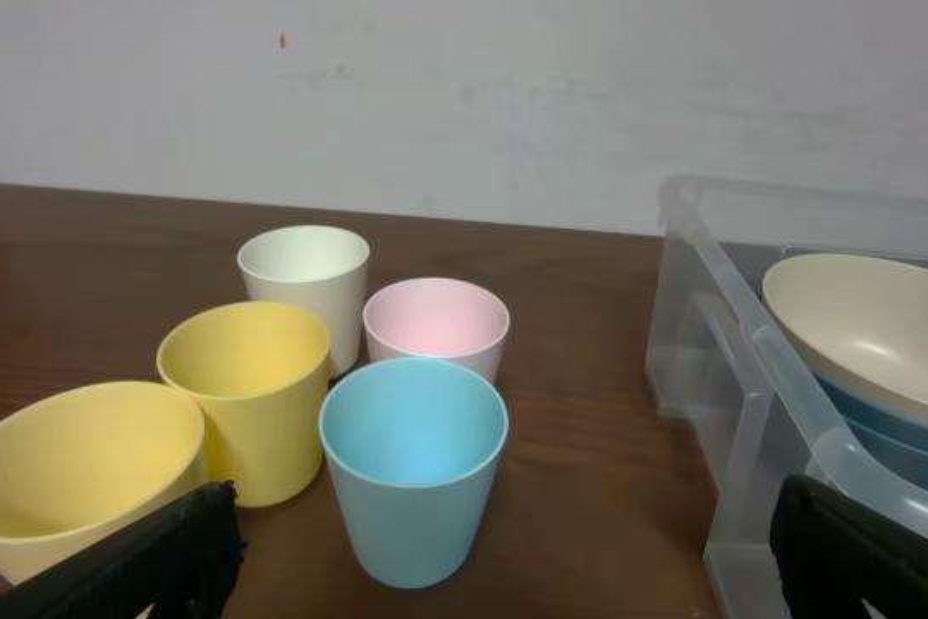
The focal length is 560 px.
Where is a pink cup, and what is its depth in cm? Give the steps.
Position in the image: (432, 317)
Opposite edges: (365, 311), (504, 335)
Apparent size = √((504 - 365)² + (335 - 311)²) = 141 px
Real size ≈ 7.6 cm
Depth = focal length · real size / apparent size = 560 · 7.6 / 141 = 30.2 cm
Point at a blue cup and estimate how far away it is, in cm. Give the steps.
Position in the image: (413, 415)
Opposite edges: (368, 573), (433, 359)
Apparent size = √((433 - 368)² + (573 - 359)²) = 224 px
Real size ≈ 10.0 cm
Depth = focal length · real size / apparent size = 560 · 10.0 / 224 = 25.0 cm
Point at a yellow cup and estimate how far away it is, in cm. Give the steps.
Position in the image: (241, 358)
Opposite edges: (222, 306), (306, 483)
Apparent size = √((306 - 222)² + (483 - 306)²) = 196 px
Real size ≈ 10.1 cm
Depth = focal length · real size / apparent size = 560 · 10.1 / 196 = 28.9 cm
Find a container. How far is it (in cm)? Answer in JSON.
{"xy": [757, 387], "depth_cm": 22.5}
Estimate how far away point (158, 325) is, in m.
0.41
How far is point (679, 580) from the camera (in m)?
0.27
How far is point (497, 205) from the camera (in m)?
0.60
